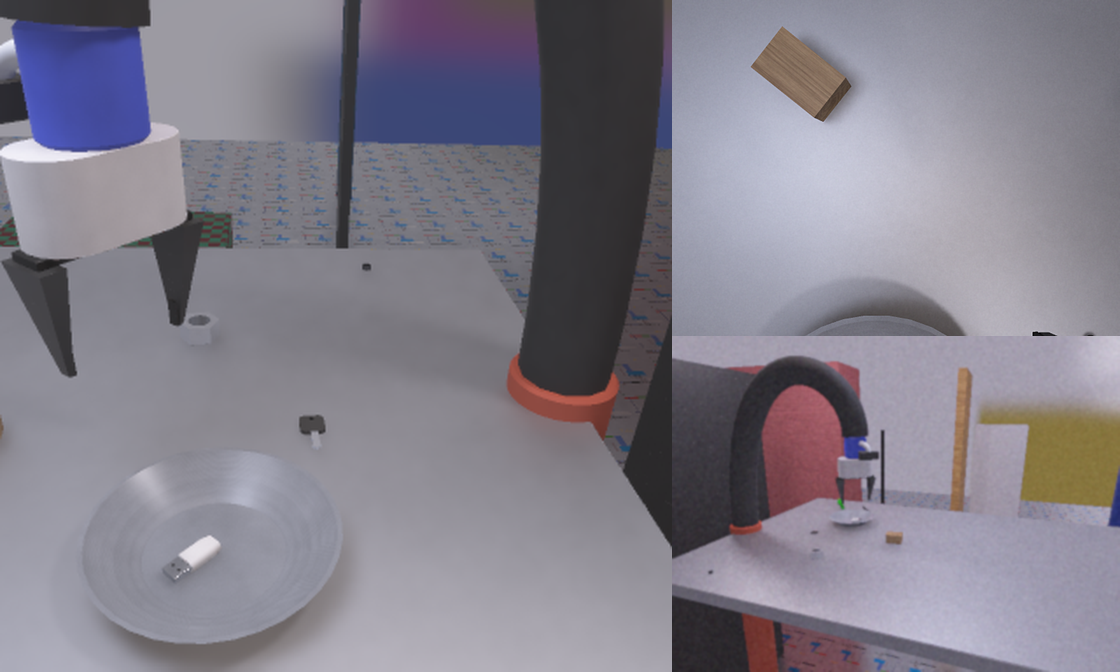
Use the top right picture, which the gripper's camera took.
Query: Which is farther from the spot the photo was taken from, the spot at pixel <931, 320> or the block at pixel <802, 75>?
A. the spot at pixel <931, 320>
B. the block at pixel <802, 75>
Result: A. the spot at pixel <931, 320>
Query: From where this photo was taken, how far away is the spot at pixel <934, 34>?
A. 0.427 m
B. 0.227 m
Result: B. 0.227 m
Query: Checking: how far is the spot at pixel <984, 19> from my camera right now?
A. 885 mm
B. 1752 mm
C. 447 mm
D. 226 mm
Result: D. 226 mm
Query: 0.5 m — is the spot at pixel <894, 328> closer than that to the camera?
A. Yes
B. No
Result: A. Yes
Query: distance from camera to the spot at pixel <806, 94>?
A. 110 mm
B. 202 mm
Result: B. 202 mm
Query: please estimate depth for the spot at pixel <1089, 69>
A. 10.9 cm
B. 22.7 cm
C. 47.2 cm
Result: B. 22.7 cm
